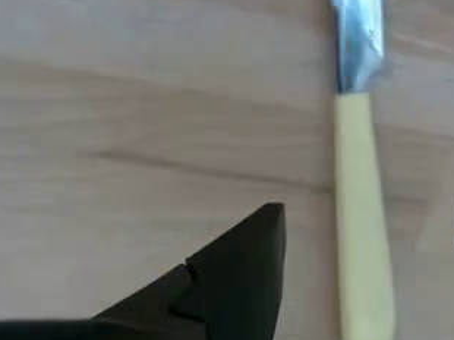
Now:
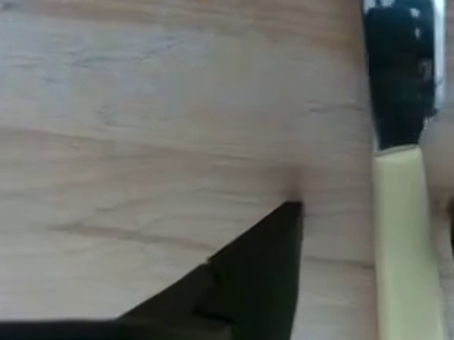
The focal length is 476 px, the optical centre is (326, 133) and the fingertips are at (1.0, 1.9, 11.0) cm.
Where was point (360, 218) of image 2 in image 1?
[320, 149]
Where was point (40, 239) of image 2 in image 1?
[79, 163]
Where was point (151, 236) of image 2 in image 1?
[168, 158]
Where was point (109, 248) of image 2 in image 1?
[133, 171]
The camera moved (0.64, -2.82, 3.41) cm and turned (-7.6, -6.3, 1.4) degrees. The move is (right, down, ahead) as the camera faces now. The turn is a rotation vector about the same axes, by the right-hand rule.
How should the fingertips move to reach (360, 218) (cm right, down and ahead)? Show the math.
Same point in image 1: (320, 149)
Lens distortion: small
Without the rotation = (320, 149) rotated by (7.6, 6.3, -1.4) degrees = (372, 85)
Disparity in y = 85 - 218 = -133 px
Pixels from centre = 85 - 133 = -48 px
Depth = (focal length × move down - pixels from centre × move ahead) / disparity = (476 × (-2.82) - (-48) × 3.41) / (-133) = (-1342.32 - (-163.68)) / (-133) = -1178.64 / (-133) = 8.9 cm
Right of the camera = (x - centre x) × depth / focal length = (360 - 326) × 8.9 / 476 = 0.6 cm
Down from the camera = (y - centre y) × depth / focal length = (218 - 133) × 8.9 / 476 = 1.6 cm
From the fingertips = (right, down, depth) - fingertips = (0.6, 1.6, 8.9) - (1.0, 1.9, 11.0) = (-0.4, -0.3, -2.1) cm
Is that point where the fingertips would close? maybe
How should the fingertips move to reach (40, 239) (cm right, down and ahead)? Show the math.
Same point in image 1: (79, 163)
Lens distortion: small
Without the rotation = (79, 163) rotated by (7.6, 6.3, -1.4) degrees = (142, 105)
Disparity in y = 105 - 239 = -134 px
Pixels from centre = 105 - 133 = -28 px
Depth = (focal length × move down - pixels from centre × move ahead) / disparity = (476 × (-2.82) - (-28) × 3.41) / (-134) = (-1342.32 - (-95.48)) / (-134) = -1246.84 / (-134) = 9.3 cm
Right of the camera = (x - centre x) × depth / focal length = (40 - 326) × 9.3 / 476 = -5.6 cm
Down from the camera = (y - centre y) × depth / focal length = (239 - 133) × 9.3 / 476 = 2.1 cm
From the fingertips = (right, down, depth) - fingertips = (-5.6, 2.1, 9.3) - (1.0, 1.9, 11.0) = (-6.6, 0.2, -1.7) cm
Is that point where the fingertips would close? no
